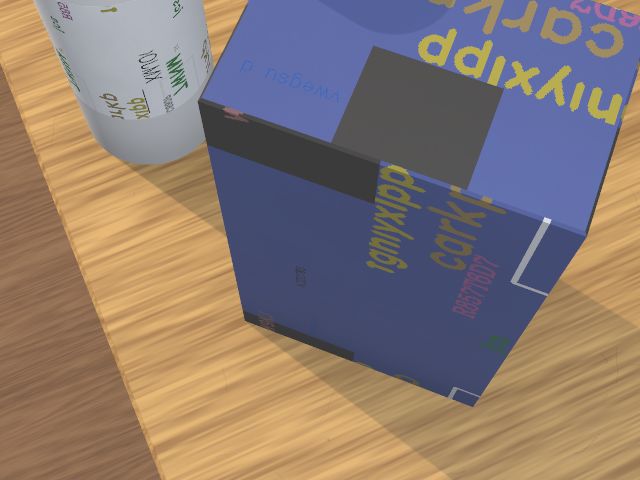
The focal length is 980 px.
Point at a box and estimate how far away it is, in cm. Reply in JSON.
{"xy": [413, 170], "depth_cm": 23.1}
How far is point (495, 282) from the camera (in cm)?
26.9
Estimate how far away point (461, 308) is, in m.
0.296
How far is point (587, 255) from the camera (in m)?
0.413
